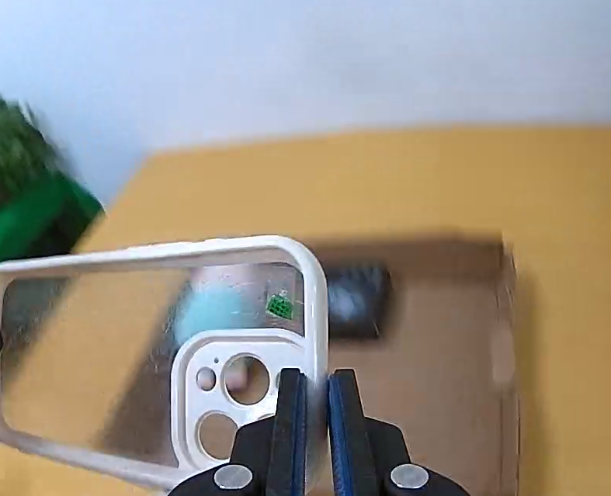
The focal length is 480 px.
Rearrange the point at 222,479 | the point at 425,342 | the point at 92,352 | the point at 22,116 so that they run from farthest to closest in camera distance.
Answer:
the point at 22,116 > the point at 425,342 > the point at 92,352 > the point at 222,479

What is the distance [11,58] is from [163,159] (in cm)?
53.7

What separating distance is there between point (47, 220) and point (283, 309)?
133.9 cm

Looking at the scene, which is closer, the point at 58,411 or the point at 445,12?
the point at 58,411

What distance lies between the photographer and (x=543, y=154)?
0.80m

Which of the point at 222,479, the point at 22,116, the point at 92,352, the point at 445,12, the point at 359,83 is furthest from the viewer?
the point at 22,116

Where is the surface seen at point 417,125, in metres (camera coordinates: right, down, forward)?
(0.235, -0.259, 0.962)

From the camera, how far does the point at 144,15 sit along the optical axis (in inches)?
35.46

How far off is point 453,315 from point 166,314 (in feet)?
1.65

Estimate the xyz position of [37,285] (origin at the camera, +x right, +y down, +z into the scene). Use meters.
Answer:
(-0.102, 0.014, 0.160)

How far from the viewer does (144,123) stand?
43.68 inches

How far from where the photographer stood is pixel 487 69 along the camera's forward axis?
32.75 inches

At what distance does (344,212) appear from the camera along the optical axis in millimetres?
807

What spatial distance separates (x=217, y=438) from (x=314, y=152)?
2.930ft

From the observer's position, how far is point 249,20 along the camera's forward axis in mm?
873

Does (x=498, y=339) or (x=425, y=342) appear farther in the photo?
(x=425, y=342)

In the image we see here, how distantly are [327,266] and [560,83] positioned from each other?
2.005 ft

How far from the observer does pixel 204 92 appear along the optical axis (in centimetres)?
101.7

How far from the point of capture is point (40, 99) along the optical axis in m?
1.11

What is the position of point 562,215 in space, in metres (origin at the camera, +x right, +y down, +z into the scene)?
(0.404, -0.053, 0.672)

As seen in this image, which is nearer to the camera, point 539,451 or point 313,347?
point 313,347

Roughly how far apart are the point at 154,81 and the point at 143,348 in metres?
1.02

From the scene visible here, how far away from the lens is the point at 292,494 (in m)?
0.08
